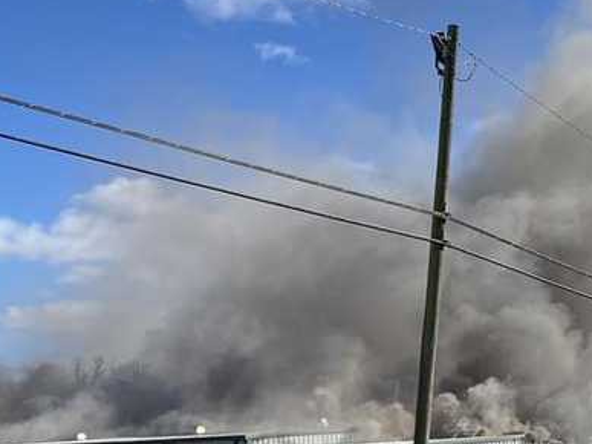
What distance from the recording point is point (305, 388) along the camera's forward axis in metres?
65.9

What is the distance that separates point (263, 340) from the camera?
68.5 metres

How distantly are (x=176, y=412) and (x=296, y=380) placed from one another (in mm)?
6781

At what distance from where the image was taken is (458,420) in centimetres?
5668

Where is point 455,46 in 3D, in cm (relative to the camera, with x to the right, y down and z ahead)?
(258, -285, 2113)

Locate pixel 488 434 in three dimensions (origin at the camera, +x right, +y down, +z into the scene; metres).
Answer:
(7.68, 8.50, 52.01)

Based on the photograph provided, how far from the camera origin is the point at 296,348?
6757cm

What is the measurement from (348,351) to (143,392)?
12583 mm

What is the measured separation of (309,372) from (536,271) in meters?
12.4

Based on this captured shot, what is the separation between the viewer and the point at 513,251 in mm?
62477

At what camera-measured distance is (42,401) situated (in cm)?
7781

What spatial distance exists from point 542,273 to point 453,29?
147ft

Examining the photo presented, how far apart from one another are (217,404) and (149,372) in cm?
656

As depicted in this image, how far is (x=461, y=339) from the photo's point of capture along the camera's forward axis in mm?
64266

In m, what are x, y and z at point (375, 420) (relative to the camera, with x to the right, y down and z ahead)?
(3.69, 9.04, 60.22)

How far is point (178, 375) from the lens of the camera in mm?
71915

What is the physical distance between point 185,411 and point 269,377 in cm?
491

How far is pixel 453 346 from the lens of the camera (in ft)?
212
